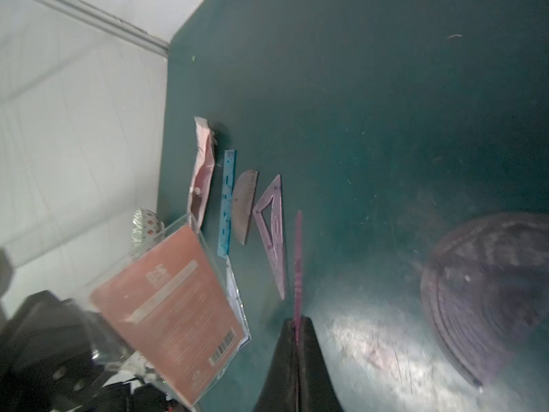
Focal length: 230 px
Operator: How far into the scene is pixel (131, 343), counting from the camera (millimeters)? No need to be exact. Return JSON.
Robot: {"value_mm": 191}
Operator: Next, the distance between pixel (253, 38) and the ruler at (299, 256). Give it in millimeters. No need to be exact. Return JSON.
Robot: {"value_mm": 306}
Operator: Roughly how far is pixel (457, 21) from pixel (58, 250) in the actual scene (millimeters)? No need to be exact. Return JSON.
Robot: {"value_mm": 843}
